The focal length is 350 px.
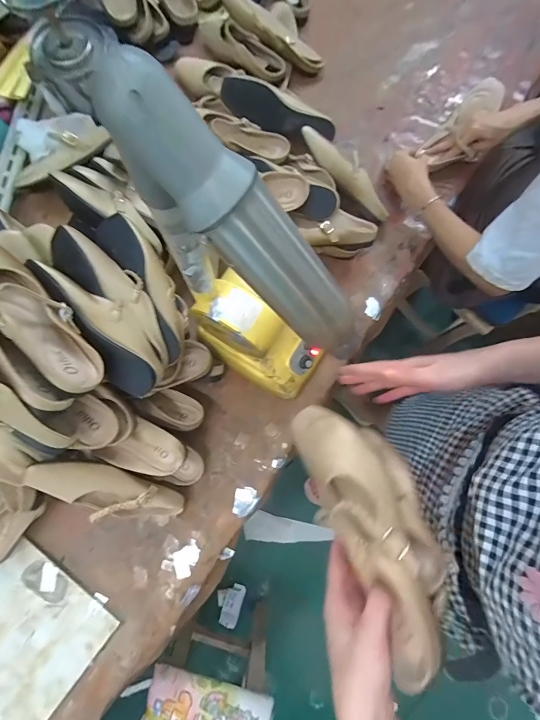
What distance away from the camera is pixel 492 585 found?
0.853ft

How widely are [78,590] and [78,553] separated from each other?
0.05 meters

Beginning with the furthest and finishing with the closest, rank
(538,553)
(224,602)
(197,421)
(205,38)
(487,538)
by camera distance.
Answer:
1. (224,602)
2. (205,38)
3. (197,421)
4. (487,538)
5. (538,553)

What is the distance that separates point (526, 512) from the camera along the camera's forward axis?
0.865 feet

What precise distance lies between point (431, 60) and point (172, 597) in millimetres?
1183

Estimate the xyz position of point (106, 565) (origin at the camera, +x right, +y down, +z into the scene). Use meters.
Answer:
(-0.266, 0.335, 0.574)

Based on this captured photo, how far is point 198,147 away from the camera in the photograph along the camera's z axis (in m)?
0.20

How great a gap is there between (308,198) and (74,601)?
0.76 meters

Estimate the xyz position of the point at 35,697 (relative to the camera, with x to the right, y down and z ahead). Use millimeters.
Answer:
(-349, 501, 523)

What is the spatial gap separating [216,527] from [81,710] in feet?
1.05

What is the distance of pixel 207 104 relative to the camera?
2.294 feet

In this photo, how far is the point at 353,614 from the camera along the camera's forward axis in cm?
31.7

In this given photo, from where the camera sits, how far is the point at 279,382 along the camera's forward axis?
588mm

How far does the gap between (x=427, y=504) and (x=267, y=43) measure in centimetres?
89.1

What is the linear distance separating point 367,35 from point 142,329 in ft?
2.69

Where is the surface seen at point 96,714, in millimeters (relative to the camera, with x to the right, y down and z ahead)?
(-259, 531, 527)

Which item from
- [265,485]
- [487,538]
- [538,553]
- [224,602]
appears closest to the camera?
[538,553]

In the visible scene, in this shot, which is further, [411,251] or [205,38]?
[205,38]

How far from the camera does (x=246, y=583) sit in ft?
4.12

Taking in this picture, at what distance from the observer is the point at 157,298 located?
0.49 meters

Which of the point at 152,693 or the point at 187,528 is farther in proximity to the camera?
the point at 152,693

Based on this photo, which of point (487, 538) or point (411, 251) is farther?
point (411, 251)

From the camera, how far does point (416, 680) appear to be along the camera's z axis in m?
0.28
